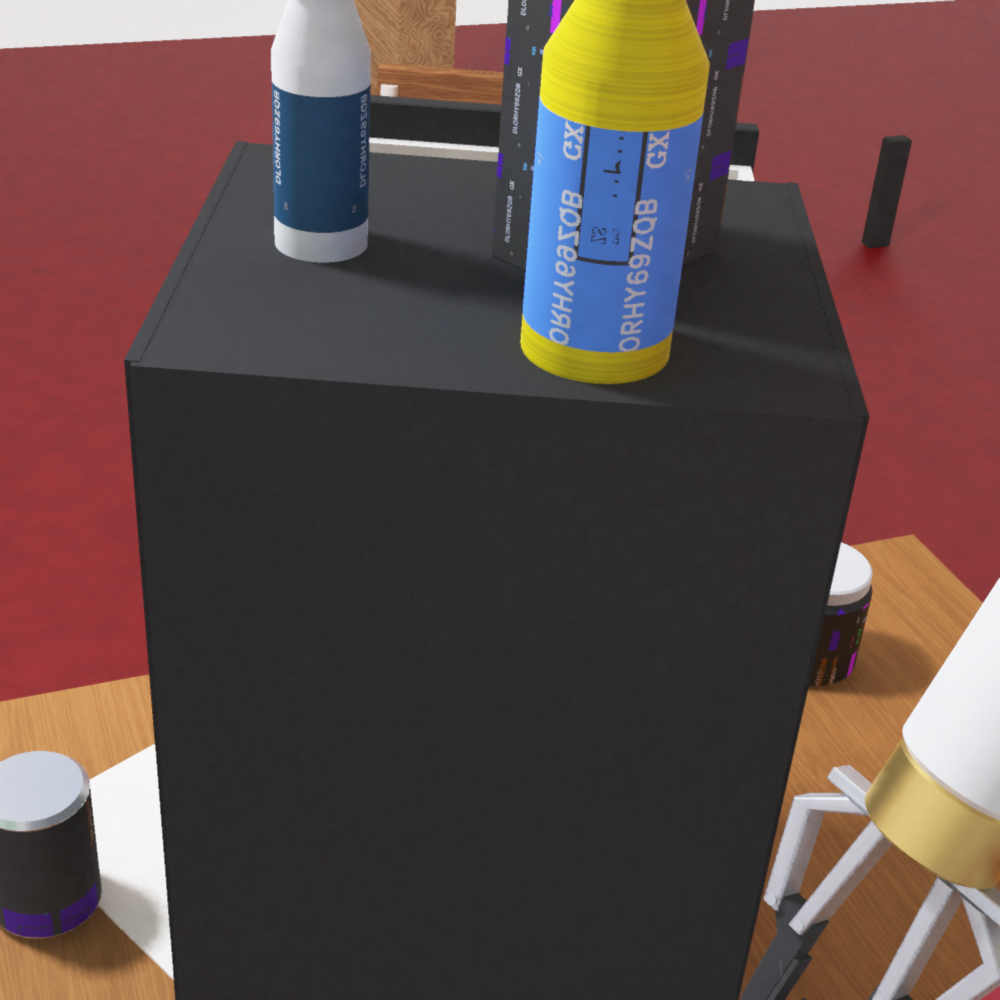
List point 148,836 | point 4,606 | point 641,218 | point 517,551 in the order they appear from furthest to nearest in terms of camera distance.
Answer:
point 4,606 > point 148,836 > point 517,551 > point 641,218

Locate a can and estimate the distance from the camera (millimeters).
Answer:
(46, 845), 1010 millimeters

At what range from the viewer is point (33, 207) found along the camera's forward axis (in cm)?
402.1

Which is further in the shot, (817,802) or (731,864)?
(731,864)

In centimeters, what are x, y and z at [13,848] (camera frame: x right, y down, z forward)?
(-31.4, 22.5, 100.7)

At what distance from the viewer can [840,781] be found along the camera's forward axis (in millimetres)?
620

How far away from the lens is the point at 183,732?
2.463 ft

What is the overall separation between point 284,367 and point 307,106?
128 millimetres

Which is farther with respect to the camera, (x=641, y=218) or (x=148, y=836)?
(x=148, y=836)

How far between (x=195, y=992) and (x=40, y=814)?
8.22 inches

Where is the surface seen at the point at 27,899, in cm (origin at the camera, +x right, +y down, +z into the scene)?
(-31.3, 26.5, 103.3)

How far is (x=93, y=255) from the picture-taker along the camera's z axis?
3808 millimetres

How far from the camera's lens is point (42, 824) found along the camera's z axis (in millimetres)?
1002

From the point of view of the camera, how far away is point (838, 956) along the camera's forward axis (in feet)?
3.59

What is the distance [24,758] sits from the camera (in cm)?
104.7

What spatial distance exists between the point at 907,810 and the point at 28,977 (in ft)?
2.24

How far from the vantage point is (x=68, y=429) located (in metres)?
3.13

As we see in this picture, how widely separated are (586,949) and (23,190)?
3.69 m
